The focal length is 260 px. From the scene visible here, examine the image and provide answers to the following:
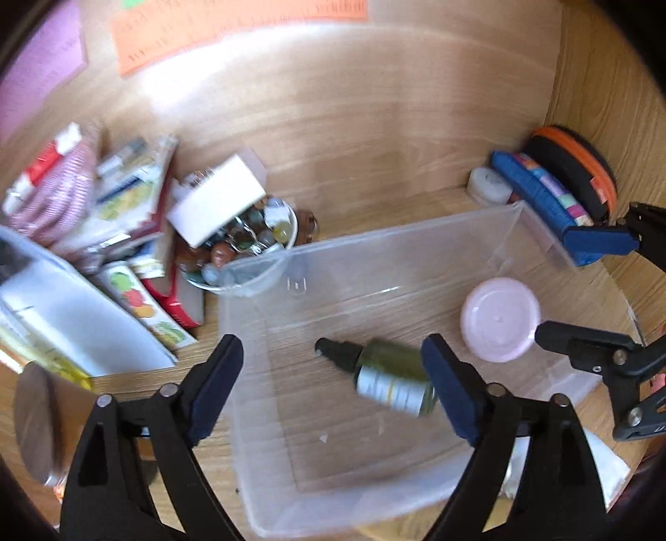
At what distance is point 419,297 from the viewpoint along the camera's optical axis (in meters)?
0.219

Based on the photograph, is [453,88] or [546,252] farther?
[453,88]

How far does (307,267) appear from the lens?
17.8 cm

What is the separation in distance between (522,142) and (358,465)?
1.497 ft

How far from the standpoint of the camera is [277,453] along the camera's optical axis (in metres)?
0.148

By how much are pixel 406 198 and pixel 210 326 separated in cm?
27.0

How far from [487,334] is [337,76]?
0.788 feet

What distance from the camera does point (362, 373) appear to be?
0.153 metres

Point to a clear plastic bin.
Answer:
(267, 479)

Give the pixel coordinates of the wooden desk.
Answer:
(354, 137)

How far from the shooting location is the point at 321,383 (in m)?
0.181

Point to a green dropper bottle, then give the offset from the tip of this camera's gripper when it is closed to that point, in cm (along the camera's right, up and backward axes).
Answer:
(387, 379), offset (3.4, -3.2, -1.5)

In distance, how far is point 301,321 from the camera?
0.212 metres

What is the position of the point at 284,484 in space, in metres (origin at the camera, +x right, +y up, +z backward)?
(-0.035, -0.153, -0.132)

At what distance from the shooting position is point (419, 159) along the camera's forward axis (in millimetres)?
271

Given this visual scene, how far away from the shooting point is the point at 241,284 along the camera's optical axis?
6.90 inches

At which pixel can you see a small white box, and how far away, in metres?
(219, 204), 0.162 metres

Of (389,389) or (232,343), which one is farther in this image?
(389,389)

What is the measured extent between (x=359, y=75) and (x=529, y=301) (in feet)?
0.751

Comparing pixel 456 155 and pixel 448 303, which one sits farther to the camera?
pixel 456 155

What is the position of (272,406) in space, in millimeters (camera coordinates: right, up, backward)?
(-46, -103, -171)
